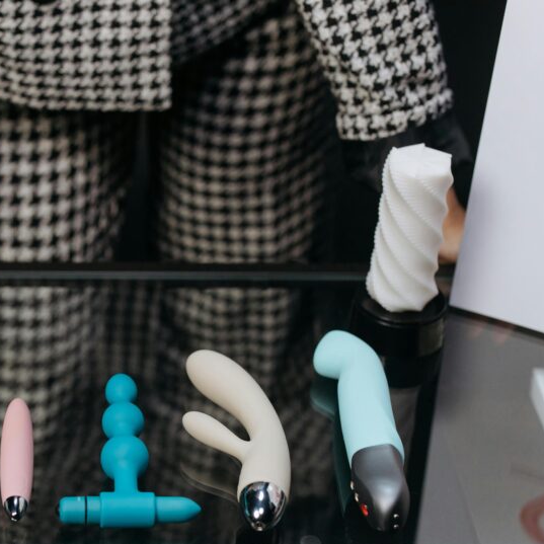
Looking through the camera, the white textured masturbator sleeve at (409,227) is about 1.50 m away.
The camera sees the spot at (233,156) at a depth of 1.78 m.
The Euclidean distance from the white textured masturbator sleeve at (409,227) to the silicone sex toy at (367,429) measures 0.17 m.
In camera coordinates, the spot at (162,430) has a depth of 1.49 m.
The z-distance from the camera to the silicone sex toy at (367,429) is 1.43 m.
